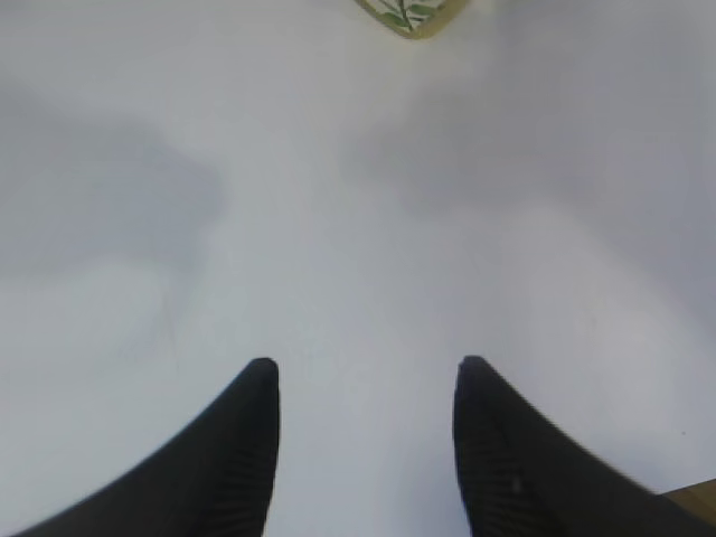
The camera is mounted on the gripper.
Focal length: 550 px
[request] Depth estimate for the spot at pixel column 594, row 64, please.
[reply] 27.9 centimeters
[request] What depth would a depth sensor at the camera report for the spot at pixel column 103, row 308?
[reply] 23.2 centimeters
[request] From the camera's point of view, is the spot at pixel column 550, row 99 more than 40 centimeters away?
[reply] no
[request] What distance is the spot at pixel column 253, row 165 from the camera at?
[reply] 24.3 centimeters
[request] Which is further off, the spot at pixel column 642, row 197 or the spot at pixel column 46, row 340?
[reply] the spot at pixel column 642, row 197
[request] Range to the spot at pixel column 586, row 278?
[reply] 28.6 centimeters
